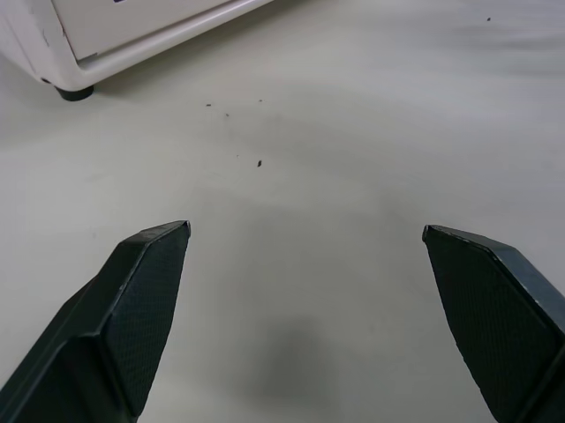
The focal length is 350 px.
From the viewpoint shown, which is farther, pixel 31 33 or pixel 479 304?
pixel 31 33

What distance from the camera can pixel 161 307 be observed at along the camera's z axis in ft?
0.254

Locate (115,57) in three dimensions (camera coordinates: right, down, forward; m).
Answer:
(-0.084, -0.079, 0.173)

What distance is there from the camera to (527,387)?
0.199ft

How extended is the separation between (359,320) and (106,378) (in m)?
0.083

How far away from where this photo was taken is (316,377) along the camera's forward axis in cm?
10.8

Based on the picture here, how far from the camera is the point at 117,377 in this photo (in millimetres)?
60

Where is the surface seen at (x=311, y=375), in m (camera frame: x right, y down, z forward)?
(0.009, 0.052, 0.109)

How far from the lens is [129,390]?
0.208ft

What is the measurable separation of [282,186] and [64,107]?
5.46 inches

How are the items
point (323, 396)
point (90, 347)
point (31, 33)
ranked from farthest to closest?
point (31, 33) → point (323, 396) → point (90, 347)

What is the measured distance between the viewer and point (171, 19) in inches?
7.19

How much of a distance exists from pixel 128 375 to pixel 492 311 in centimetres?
7.2

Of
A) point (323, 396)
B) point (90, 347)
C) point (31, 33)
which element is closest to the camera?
point (90, 347)

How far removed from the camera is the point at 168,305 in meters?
0.081

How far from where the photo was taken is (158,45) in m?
0.183

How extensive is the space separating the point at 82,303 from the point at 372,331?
88 millimetres

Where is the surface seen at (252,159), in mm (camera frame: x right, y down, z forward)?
(-15, -26, 173)

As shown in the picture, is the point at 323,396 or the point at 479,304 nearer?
the point at 479,304

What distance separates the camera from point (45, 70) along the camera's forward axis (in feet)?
0.535

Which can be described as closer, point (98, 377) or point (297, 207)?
point (98, 377)

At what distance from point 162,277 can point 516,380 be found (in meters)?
0.074

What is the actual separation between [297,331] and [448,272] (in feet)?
0.177
